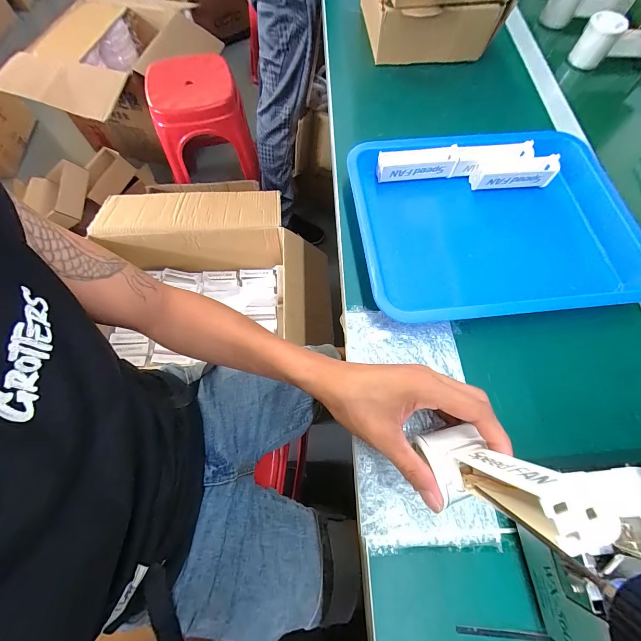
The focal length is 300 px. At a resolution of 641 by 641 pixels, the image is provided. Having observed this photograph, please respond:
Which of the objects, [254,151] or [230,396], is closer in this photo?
[230,396]

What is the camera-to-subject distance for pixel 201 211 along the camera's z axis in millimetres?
796

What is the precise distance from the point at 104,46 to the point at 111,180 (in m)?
0.69

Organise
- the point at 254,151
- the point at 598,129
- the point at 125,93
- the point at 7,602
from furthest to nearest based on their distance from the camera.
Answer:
the point at 125,93 → the point at 254,151 → the point at 598,129 → the point at 7,602

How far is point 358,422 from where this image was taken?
0.24 m

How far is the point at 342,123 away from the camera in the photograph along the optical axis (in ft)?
2.06

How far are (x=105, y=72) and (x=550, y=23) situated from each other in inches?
60.88

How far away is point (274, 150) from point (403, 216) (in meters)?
0.73

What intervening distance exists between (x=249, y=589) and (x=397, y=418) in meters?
0.35

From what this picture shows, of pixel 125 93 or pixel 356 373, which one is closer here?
pixel 356 373

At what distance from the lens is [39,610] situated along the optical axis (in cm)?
18.6

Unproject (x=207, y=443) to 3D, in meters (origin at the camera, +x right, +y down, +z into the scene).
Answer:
(-0.161, 0.174, 0.425)

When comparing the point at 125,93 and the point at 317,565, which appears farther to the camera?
the point at 125,93

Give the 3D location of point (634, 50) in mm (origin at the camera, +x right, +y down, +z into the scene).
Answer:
(575, -495, 548)

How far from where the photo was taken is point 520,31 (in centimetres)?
53.3

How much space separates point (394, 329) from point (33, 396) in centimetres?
31.1

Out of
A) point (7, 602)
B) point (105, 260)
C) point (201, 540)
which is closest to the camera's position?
point (7, 602)

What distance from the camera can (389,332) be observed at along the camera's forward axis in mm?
332

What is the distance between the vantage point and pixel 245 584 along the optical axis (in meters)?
0.40

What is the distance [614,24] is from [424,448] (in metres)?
0.80

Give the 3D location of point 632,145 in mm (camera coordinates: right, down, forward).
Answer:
(661, -370, 633)

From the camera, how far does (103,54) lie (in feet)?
4.44

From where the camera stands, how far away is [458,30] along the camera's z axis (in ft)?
1.70
